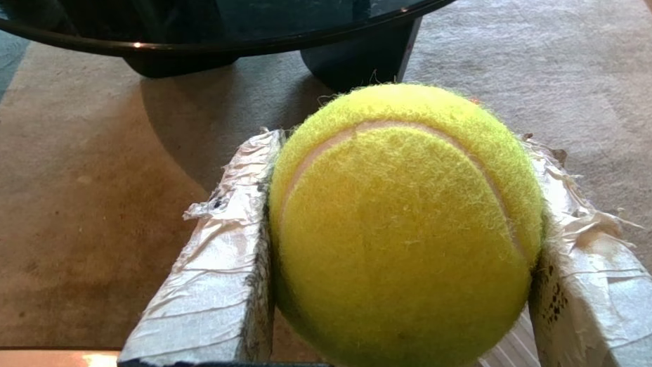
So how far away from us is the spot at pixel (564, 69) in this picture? 95.1 centimeters
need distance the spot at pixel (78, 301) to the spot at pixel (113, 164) 27.0 centimeters
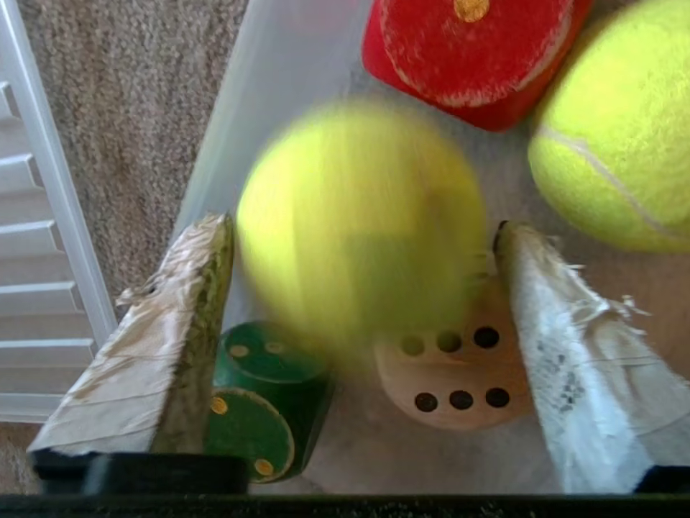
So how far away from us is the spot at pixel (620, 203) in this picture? 12.1 centimeters
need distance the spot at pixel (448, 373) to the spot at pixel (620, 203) 6.9 centimeters
